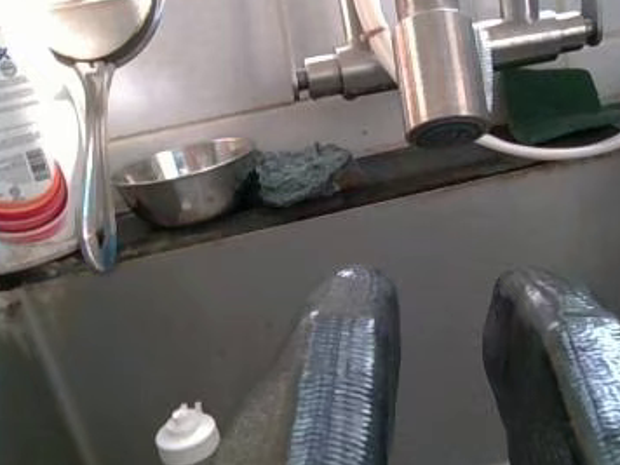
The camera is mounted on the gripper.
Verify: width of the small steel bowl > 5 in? no
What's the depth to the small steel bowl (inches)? Around 15 in.
